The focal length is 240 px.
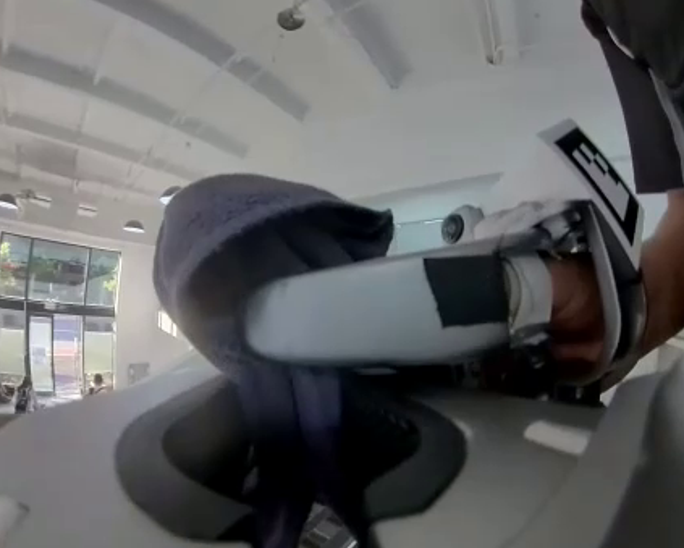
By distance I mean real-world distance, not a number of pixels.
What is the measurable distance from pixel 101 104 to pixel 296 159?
297.1cm

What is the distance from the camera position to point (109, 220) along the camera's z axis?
4.26m

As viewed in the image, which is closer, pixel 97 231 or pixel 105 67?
pixel 105 67

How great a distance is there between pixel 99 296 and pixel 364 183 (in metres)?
7.10

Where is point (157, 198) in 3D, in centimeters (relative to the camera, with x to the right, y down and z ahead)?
(-449.6, -182.5, 472.2)

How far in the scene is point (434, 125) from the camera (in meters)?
2.27

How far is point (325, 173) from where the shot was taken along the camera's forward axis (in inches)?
118.09

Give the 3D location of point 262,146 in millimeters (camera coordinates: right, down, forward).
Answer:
(-1289, -2173, 3621)

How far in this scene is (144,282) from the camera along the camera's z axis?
18.016 ft

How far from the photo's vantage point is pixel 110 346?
4805 millimetres

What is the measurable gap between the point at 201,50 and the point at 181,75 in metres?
0.63

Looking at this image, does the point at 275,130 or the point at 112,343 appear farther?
the point at 112,343

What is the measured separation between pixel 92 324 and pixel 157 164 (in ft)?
15.73

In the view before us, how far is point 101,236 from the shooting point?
13.677 ft

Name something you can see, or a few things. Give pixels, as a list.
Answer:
- cloth [262, 261]

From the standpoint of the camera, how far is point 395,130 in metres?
2.49

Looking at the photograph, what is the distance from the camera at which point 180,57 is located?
175.5 centimetres

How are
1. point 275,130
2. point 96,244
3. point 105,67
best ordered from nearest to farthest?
point 105,67 → point 275,130 → point 96,244
